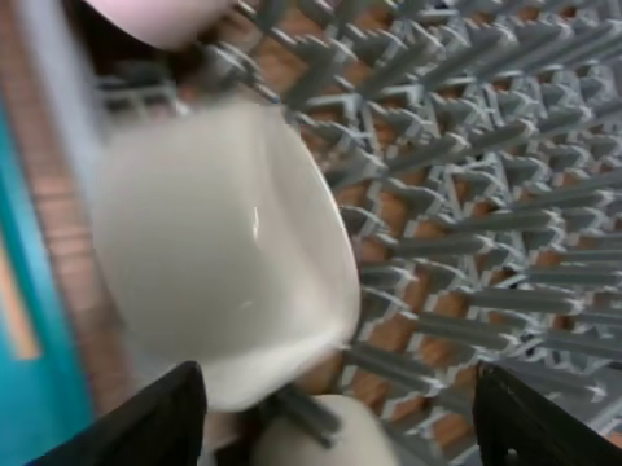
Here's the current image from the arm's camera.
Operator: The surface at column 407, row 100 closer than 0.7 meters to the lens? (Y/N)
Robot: Y
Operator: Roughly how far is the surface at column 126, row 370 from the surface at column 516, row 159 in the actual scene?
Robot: It's about 0.302 meters.
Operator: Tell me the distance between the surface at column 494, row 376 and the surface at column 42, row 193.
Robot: Roughly 0.217 meters in a straight line.
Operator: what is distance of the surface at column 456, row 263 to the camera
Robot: About 0.281 meters from the camera.
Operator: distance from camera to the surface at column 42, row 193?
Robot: It's roughly 0.212 meters from the lens.
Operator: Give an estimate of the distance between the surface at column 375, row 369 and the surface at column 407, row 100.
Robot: I'd say 0.182 meters.
